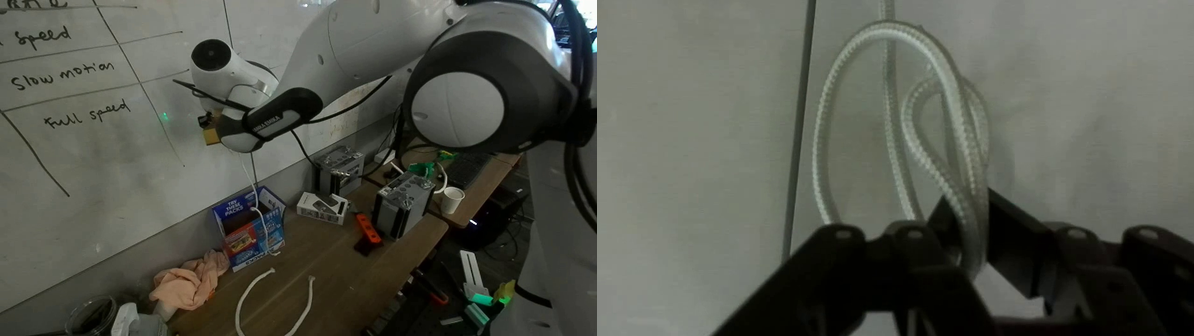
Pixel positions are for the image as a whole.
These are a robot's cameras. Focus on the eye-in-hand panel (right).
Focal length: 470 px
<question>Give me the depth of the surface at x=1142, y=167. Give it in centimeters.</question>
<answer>22.6 cm.</answer>
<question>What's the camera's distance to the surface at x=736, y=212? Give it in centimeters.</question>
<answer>30.1 cm.</answer>
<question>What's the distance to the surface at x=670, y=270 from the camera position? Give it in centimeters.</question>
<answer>30.2 cm.</answer>
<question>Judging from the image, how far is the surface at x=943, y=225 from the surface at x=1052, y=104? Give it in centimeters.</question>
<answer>14.9 cm.</answer>
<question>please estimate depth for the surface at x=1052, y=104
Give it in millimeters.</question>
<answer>252 mm.</answer>
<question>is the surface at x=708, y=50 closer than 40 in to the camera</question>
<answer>Yep.</answer>
